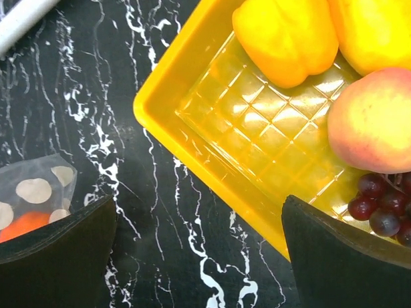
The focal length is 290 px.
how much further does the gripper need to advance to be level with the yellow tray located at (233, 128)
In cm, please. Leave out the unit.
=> 13.7
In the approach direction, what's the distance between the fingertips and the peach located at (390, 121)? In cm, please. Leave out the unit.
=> 5.5
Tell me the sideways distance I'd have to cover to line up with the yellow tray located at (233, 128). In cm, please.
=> right by 4.1
